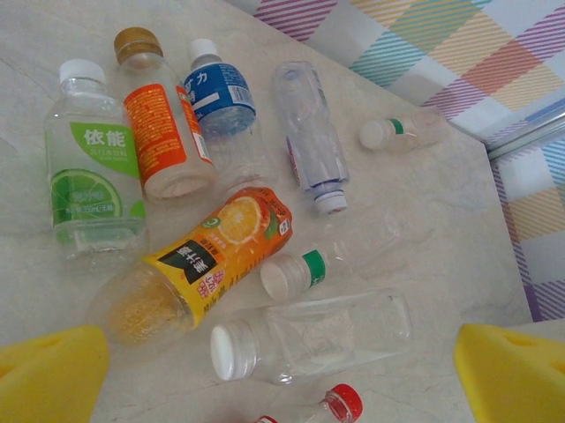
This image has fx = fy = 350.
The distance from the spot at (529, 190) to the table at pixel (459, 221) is 10 in.
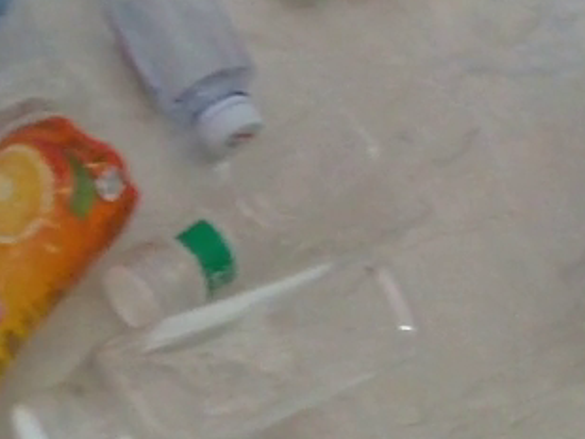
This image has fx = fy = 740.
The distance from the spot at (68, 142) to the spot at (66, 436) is 5 in.
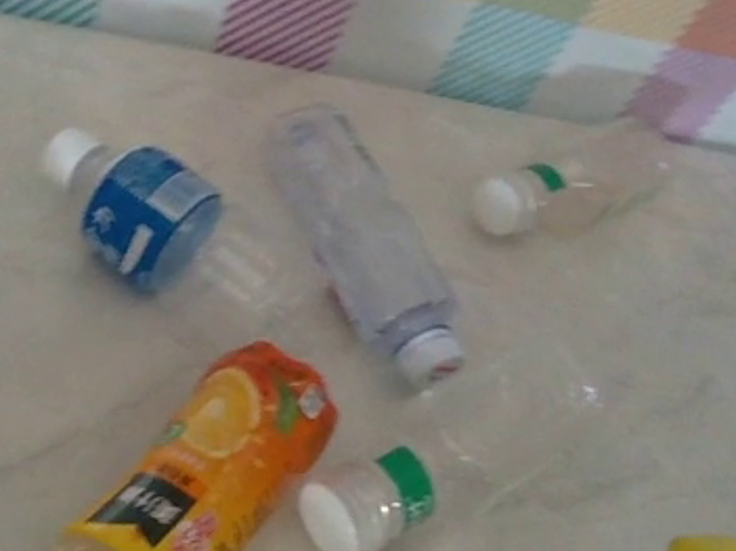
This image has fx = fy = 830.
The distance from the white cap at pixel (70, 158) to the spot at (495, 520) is 11 in.
